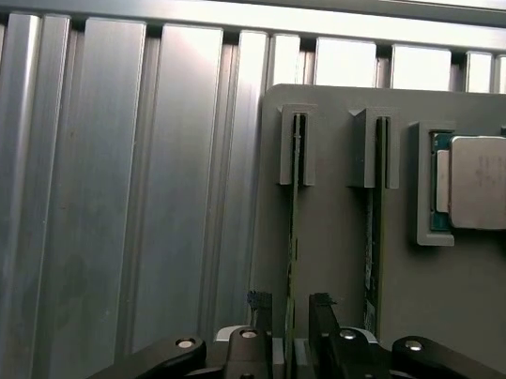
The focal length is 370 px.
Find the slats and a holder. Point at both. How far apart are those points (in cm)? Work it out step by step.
Slats: at (115, 215), depth ≈ 18.5 cm
Holder: at (461, 309), depth ≈ 17.9 cm
Offset in the image plane ≈ 17.7 cm
Depth offset = 18.5 − 17.9 = 0.6 cm
Total distance = √(offset in the image plane² + depth offset²) = √(17.7² + 0.6²) = 17.7 cm
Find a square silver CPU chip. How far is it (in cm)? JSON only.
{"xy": [488, 180], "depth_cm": 16.8}
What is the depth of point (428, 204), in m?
0.17
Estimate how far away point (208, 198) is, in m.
0.19
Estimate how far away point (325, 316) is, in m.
0.12
